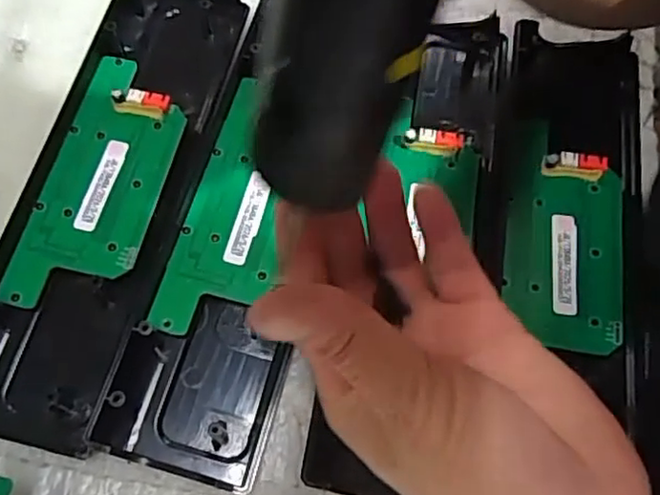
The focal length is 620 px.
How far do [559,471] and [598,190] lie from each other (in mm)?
179

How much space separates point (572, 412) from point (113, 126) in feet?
0.79

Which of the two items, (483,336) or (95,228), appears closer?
(483,336)

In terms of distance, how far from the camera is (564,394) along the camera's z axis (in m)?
0.19

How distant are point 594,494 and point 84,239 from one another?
226 millimetres

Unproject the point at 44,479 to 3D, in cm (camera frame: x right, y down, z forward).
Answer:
(-11.8, 9.6, 24.9)

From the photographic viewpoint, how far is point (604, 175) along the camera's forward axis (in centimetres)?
30.6

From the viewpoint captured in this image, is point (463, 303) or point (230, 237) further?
point (230, 237)

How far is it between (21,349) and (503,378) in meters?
0.20

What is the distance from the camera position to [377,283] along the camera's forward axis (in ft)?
0.72

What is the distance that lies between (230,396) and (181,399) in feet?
0.07

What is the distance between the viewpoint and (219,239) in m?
0.29

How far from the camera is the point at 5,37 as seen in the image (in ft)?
1.11

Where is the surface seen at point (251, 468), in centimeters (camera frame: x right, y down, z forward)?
(-3.2, 9.1, 25.2)

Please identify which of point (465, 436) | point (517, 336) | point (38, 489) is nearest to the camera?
point (465, 436)

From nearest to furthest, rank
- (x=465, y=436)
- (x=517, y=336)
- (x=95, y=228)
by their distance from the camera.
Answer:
(x=465, y=436)
(x=517, y=336)
(x=95, y=228)

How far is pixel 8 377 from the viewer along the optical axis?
0.848 feet

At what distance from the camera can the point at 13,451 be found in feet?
0.83

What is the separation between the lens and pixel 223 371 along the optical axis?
269 mm

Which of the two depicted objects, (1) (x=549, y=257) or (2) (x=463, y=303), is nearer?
(2) (x=463, y=303)

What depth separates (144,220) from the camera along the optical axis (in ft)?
0.94

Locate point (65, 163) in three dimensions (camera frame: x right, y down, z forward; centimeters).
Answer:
(-12.8, -4.0, 29.8)
